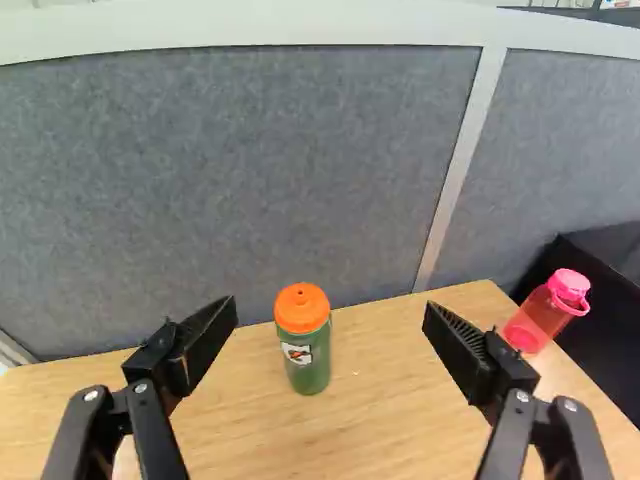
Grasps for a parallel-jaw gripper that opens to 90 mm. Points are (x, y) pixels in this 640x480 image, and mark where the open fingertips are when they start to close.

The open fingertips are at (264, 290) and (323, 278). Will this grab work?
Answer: No

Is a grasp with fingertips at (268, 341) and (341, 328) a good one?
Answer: No

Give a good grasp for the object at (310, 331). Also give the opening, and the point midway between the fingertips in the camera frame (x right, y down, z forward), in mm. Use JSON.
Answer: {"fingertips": [[267, 318], [336, 307]], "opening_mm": 90, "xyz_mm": [-33, 81, 307]}

